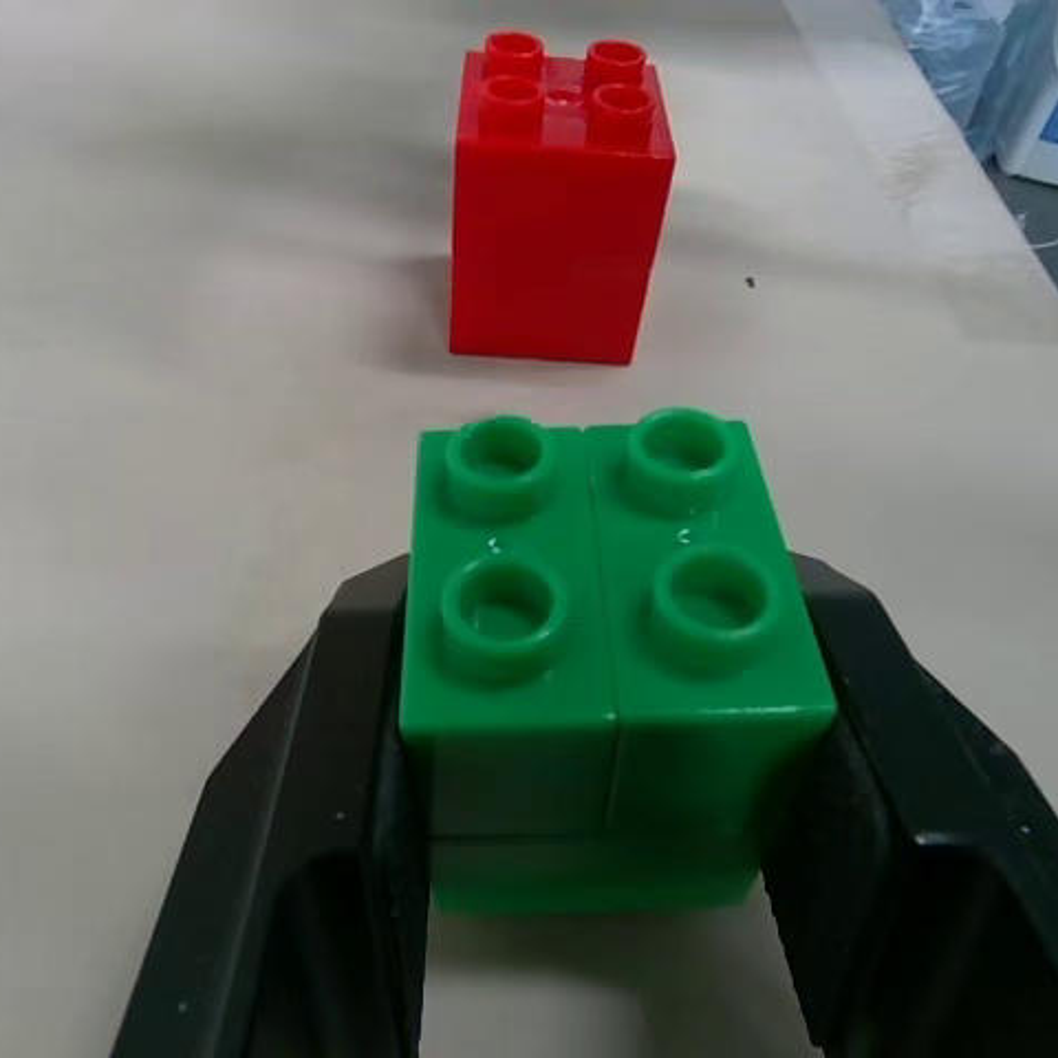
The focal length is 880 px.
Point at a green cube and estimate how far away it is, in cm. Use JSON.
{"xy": [609, 638], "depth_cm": 6.9}
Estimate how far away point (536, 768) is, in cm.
6.8
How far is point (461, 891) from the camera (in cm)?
8.3
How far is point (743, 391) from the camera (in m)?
0.141
